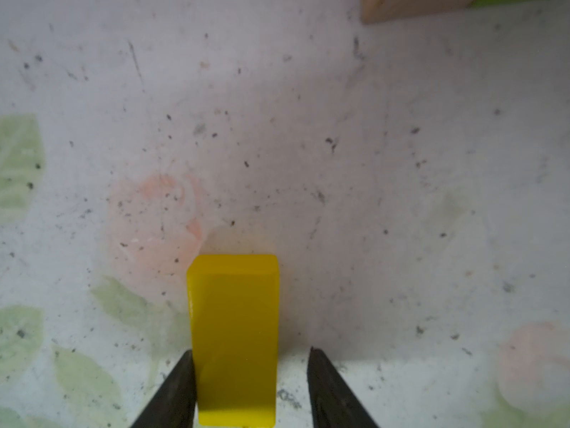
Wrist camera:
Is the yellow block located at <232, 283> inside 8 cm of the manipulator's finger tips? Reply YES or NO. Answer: YES
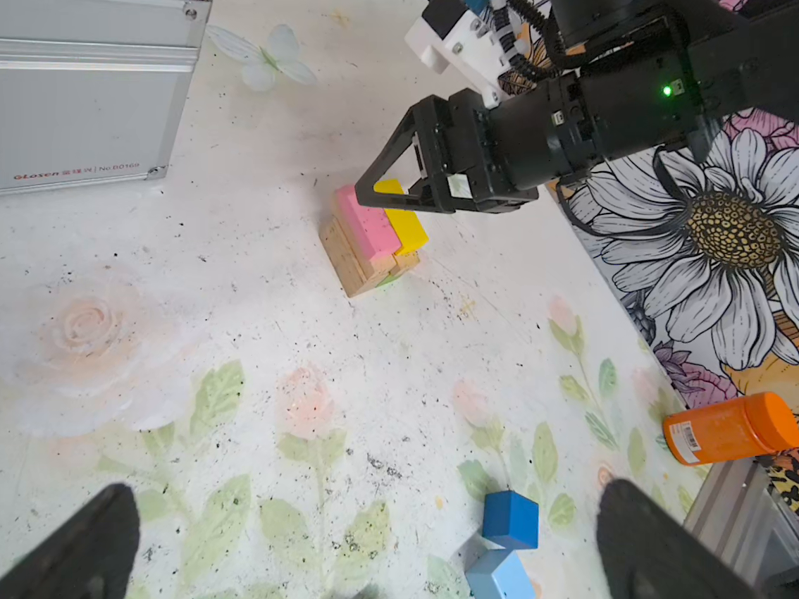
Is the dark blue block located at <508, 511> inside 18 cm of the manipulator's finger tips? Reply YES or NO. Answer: NO
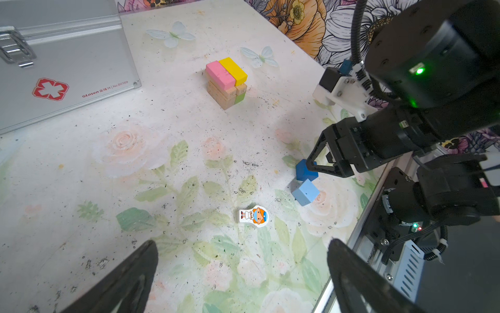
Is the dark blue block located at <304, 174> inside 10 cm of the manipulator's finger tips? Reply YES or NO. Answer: NO
